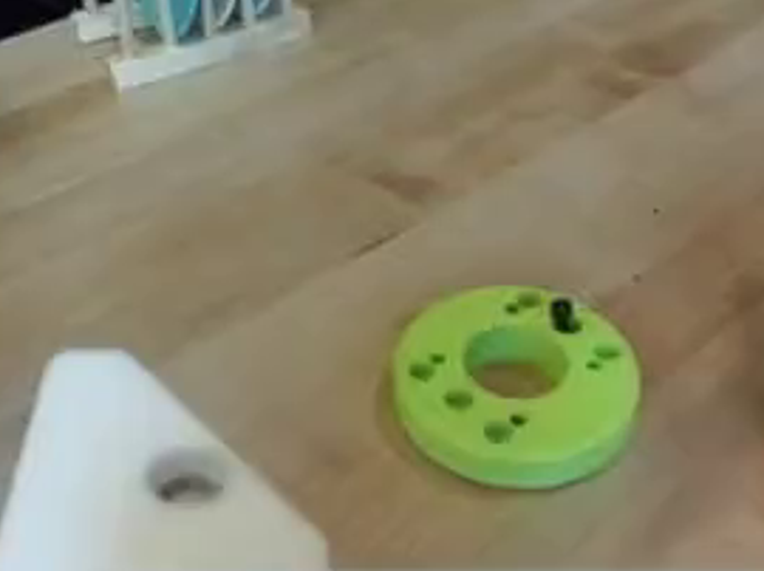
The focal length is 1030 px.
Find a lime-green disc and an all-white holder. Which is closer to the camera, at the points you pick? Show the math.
Lime-green disc: pixel (536, 433), depth ≈ 35.2 cm
All-white holder: pixel (157, 55), depth ≈ 59.7 cm
Depths: 35.2 < 59.7
Answer: lime-green disc
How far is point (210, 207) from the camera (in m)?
0.499
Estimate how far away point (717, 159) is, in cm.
50.9
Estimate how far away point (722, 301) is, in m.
0.429
